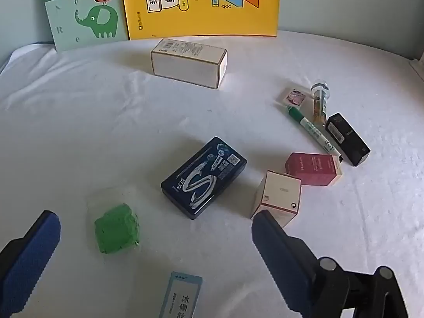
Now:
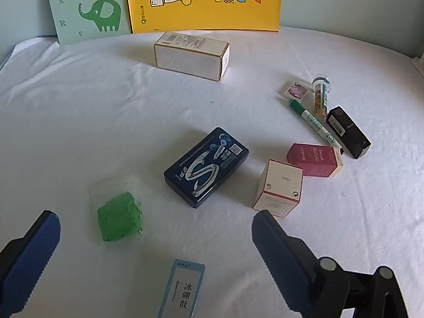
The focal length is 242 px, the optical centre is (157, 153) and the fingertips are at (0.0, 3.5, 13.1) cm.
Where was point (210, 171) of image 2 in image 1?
[207, 182]
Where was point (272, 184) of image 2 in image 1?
[270, 195]
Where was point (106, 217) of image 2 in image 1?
[103, 229]
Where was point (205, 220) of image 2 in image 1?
[202, 232]
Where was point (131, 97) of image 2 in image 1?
[128, 106]
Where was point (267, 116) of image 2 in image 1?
[265, 124]
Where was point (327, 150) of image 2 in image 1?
[326, 159]
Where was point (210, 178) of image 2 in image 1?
[207, 189]
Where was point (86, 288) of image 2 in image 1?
[83, 300]
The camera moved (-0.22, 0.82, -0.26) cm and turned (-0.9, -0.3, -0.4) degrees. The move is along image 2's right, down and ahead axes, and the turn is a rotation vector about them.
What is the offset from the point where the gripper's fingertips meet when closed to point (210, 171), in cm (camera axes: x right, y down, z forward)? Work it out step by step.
In image 1: (207, 182)
Lens distortion: small
Corrected for the turn = (207, 182) rotated by (0.9, 0.3, 0.4) degrees = (208, 179)
Disparity in y = 179 - 171 = 8 px, too small to triangulate
Depth ≈ 26.8 cm
Right of the camera = (x - centre x) · depth / focal length = (210 - 157) · 26.8 / 242 = 5.9 cm
Down from the camera = (y - centre y) · depth / focal length = (171 - 153) · 26.8 / 242 = 2.0 cm
From the fingertips = (right, down, depth) - fingertips = (5.9, 2.0, 26.8) - (0.0, 3.5, 13.1) = (5.9, -1.5, 13.7) cm
Would closing now pinch that exact spot? no
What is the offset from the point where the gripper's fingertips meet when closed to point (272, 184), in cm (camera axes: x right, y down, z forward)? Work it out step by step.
In image 1: (270, 195)
Lens distortion: too large to triangulate
Depth ≈ 21.0 cm
Right of the camera ≈ 10.9 cm
Down from the camera ≈ 3.0 cm
From the fingertips = (right, down, depth) - fingertips = (10.9, 3.0, 21.0) - (0.0, 3.5, 13.1) = (10.9, -0.5, 7.9) cm
Would closing now pinch that exact spot? no
